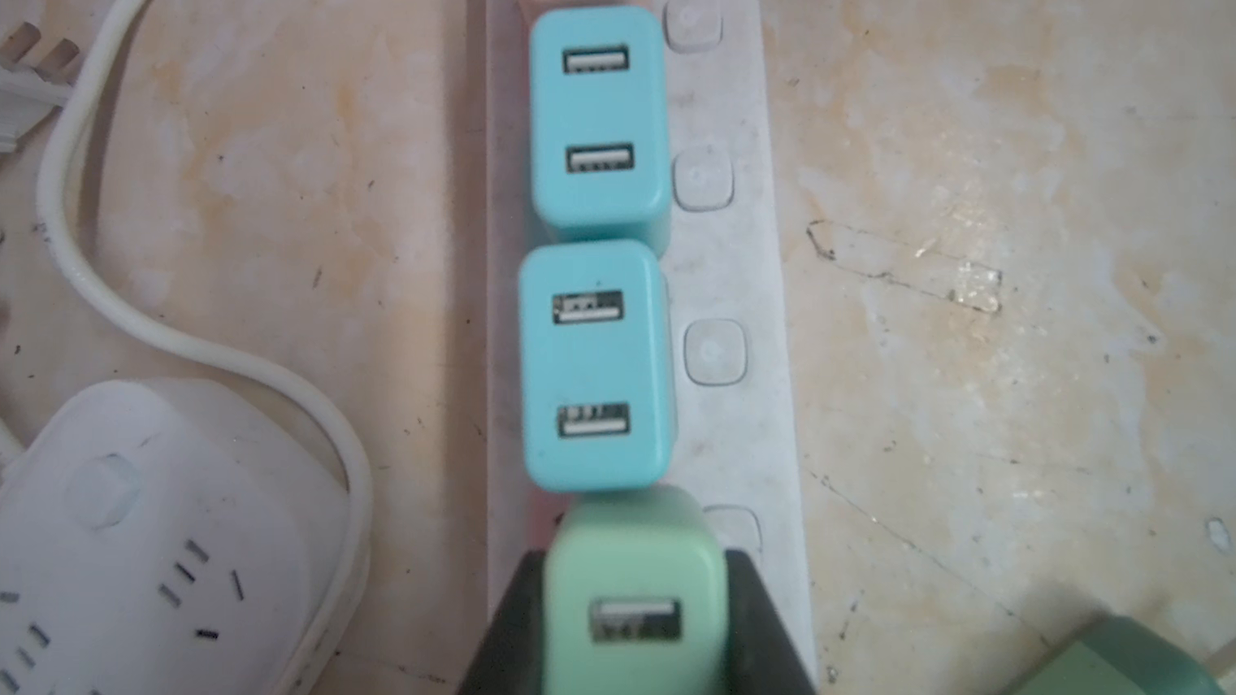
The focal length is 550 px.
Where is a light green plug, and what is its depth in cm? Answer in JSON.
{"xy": [635, 625], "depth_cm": 7.5}
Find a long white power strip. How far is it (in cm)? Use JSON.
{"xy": [740, 263], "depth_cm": 14.0}
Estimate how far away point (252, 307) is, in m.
0.185
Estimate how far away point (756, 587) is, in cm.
8.3
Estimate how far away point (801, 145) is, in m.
0.172
